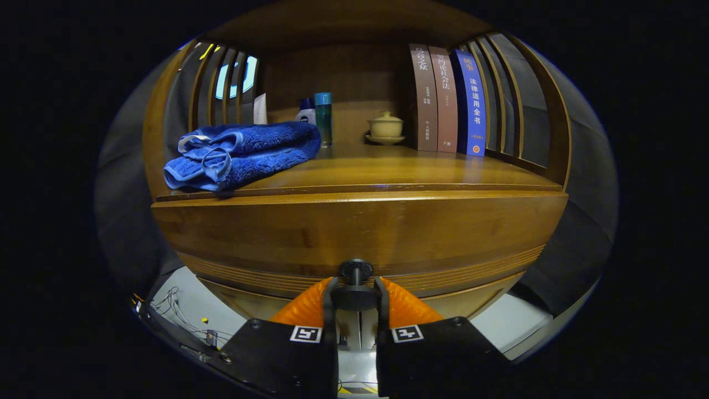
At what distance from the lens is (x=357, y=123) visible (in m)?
0.40

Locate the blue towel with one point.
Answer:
[243, 152]

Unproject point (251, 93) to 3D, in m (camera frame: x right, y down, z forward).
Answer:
(-0.268, -0.324, 0.302)

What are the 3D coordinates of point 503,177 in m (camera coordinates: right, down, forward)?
(0.145, -0.034, 0.137)

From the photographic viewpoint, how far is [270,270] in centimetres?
13.2

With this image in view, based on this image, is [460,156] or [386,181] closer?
[386,181]

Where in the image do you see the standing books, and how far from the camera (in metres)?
(447, 100), 0.232 metres

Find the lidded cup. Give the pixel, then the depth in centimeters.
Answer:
[385, 127], 32.0 centimeters

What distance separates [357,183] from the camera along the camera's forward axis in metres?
0.12

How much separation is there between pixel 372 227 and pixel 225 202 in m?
0.11

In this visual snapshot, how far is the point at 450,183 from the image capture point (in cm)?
11.8

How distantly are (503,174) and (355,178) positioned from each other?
0.530ft

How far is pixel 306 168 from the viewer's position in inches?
6.69

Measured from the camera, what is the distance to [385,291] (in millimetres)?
105

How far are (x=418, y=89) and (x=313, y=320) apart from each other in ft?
1.16

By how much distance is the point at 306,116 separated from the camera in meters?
0.34

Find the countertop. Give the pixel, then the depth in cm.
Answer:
(388, 166), 16.8 cm

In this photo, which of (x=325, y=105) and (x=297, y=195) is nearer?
(x=297, y=195)

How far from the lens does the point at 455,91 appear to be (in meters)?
0.22

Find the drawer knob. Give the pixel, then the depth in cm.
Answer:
(355, 270), 12.0 cm

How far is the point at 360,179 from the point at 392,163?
68mm

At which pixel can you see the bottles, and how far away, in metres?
(321, 113), 0.318 metres

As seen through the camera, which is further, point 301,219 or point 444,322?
point 301,219
